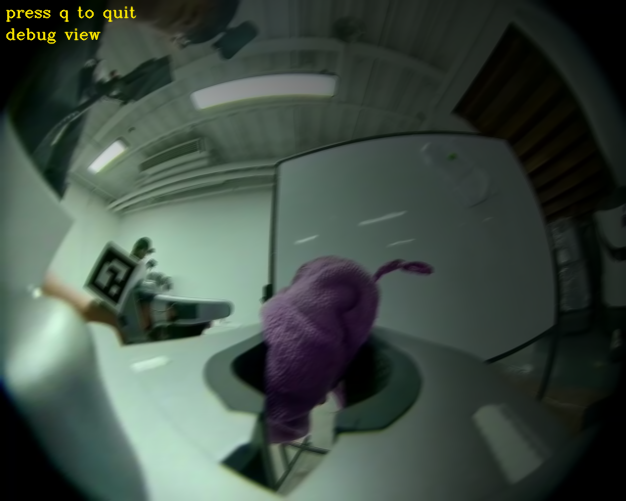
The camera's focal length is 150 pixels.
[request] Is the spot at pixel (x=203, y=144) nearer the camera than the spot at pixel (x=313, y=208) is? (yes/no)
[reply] No
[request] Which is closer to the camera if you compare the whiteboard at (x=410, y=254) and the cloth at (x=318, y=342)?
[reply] The cloth
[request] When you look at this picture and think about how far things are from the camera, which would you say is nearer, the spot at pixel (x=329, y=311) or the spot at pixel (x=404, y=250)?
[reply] The spot at pixel (x=329, y=311)
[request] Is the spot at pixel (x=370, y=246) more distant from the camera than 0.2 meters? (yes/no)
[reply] Yes
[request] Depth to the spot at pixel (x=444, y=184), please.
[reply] 0.404 meters
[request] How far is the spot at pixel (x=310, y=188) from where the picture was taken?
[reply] 0.574 meters
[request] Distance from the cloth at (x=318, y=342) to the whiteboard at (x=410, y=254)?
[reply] 0.462 meters
